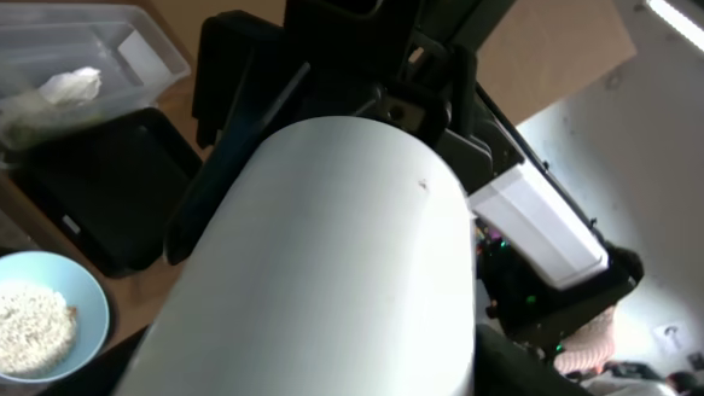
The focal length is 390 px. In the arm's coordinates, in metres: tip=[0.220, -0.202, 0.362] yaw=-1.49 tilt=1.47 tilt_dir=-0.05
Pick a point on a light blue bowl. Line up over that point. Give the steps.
Light blue bowl: at (42, 268)
Spot straight below the gripper: (316, 342)
Gap right in the picture: about -0.024 m
Gap up in the picture: about 0.215 m
Picture right, in the arm's axes = (cos(yaw), sin(yaw)) = (cos(-1.49), sin(-1.49)) = (0.081, -0.997)
Picture up, in the arm's axes = (-sin(yaw), cos(yaw)) = (0.997, 0.081)
Move = gap right * picture right + gap up * picture up = -0.024 * (0.081, -0.997) + 0.215 * (0.997, 0.081) = (0.212, 0.041) m
Target = tip + move = (0.220, -0.202) + (0.212, 0.041) = (0.432, -0.161) m
Length of the move = sqrt(0.212^2 + 0.041^2) = 0.216 m
Lined up already (within 0.02 m)? 0.216 >= 0.02, so no
